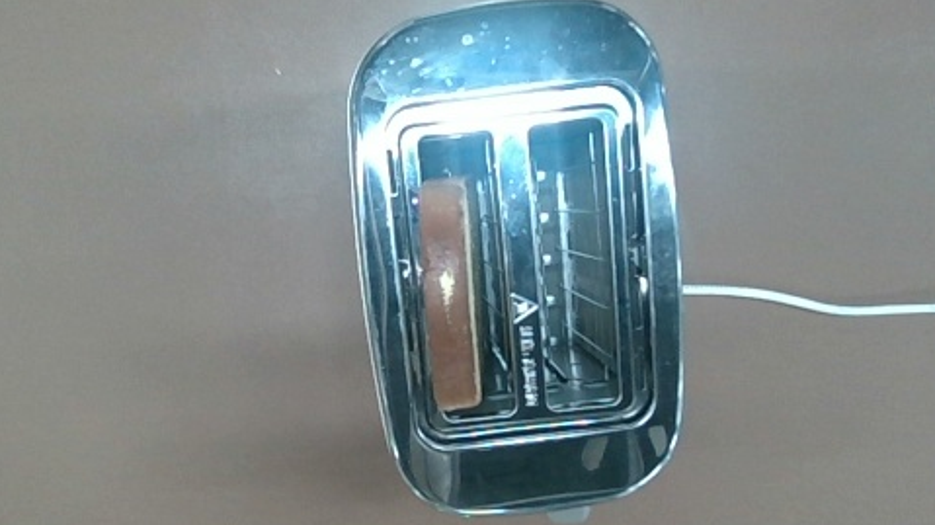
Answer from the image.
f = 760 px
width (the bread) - 21 millimeters
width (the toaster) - 156 millimeters
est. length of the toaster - 247 millimeters
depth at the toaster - 364 millimeters
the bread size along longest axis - 102 millimeters
